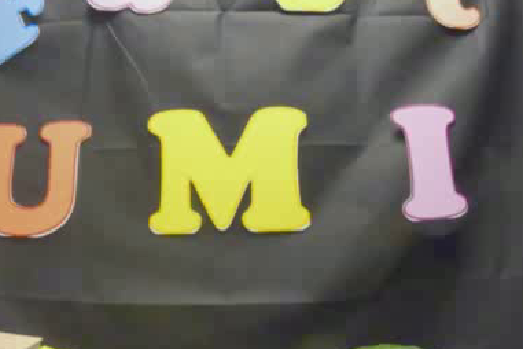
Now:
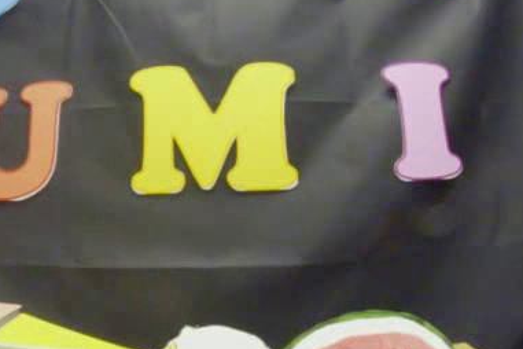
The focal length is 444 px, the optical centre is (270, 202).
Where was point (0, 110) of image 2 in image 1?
[20, 148]
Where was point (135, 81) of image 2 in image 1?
[152, 124]
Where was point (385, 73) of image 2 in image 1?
[393, 116]
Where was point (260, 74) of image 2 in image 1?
[274, 119]
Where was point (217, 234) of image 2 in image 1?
[232, 272]
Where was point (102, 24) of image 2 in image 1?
[119, 65]
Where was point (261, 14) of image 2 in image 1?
[274, 58]
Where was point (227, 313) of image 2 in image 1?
[243, 348]
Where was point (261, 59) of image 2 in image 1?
[275, 103]
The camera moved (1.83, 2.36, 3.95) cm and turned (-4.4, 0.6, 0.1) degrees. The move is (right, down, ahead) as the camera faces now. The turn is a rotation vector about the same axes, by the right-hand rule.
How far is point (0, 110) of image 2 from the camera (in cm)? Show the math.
Same point in image 1: (20, 148)
Lens distortion: too large to triangulate
Depth ≈ 82.4 cm
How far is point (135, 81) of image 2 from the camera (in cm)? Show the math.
Same point in image 1: (152, 124)
Lens distortion: too large to triangulate
Depth ≈ 85.5 cm
